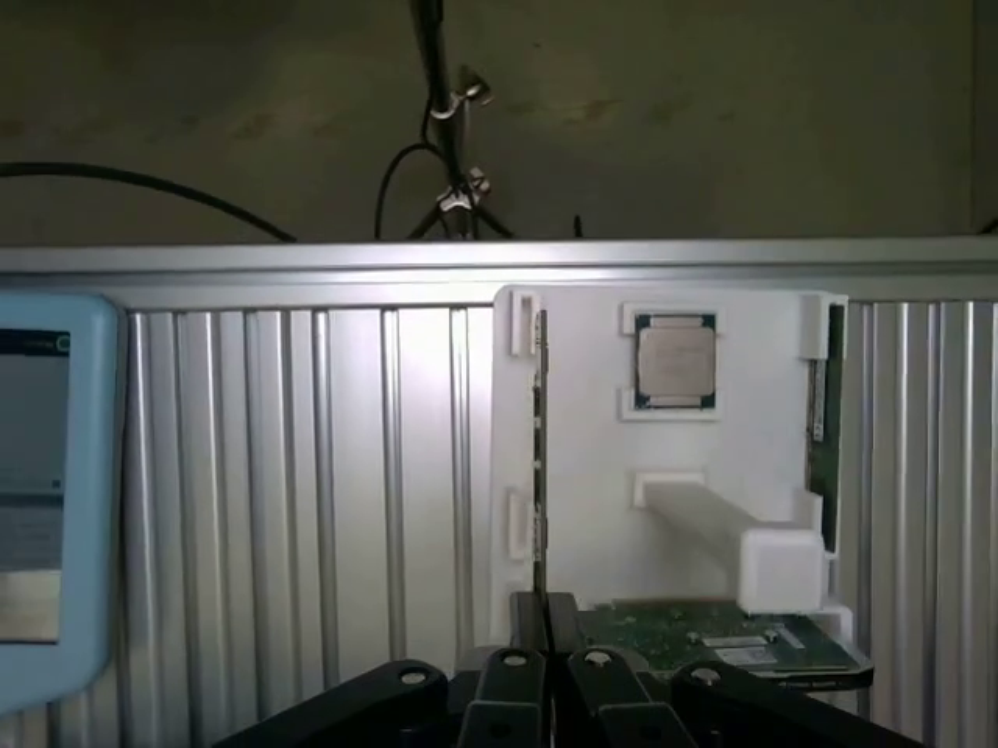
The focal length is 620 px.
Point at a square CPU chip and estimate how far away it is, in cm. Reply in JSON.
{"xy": [677, 343], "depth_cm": 33.3}
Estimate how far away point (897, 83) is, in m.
1.228
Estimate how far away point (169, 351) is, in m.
0.349
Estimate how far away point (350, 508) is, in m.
0.356
